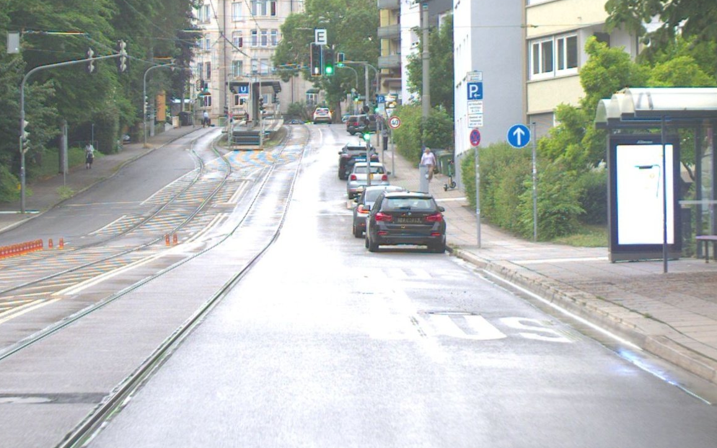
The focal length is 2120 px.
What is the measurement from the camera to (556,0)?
255 feet

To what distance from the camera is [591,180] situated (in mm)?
53943

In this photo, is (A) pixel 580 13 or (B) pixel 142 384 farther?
(A) pixel 580 13

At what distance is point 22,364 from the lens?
61.0 ft

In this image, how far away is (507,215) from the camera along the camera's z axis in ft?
221

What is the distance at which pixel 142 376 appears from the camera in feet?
56.6

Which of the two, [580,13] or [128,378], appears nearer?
[128,378]

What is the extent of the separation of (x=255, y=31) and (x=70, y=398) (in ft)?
127

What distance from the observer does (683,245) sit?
3600cm

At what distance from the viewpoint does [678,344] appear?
780 inches

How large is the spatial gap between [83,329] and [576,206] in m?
31.5

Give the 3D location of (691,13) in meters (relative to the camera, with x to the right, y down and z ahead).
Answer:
(4.59, -2.89, 29.39)

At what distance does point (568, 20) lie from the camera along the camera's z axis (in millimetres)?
76437

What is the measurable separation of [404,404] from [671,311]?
31.3ft

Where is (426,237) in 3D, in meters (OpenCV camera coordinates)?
(1.57, 0.31, 49.53)

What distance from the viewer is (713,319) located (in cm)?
2241

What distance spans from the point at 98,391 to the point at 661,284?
586 inches

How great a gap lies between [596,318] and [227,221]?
48863 mm

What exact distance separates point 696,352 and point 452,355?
7.17 ft

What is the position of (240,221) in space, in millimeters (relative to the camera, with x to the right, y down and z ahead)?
(-4112, -84, 73760)
